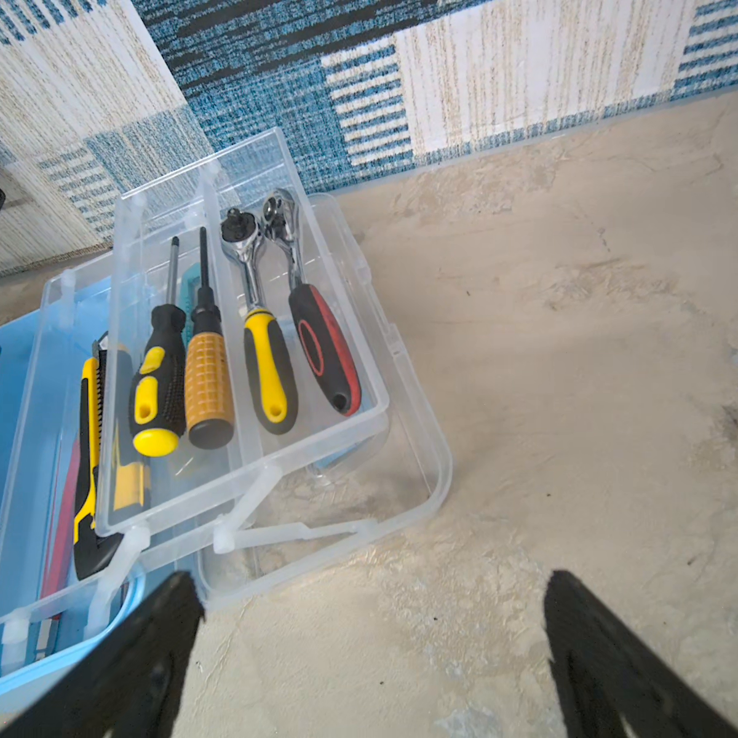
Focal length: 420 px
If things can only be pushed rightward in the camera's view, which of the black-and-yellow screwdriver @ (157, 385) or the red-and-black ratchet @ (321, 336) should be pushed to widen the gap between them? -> The red-and-black ratchet.
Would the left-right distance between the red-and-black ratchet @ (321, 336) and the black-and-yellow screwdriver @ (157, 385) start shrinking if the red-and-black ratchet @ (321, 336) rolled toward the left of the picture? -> Yes.
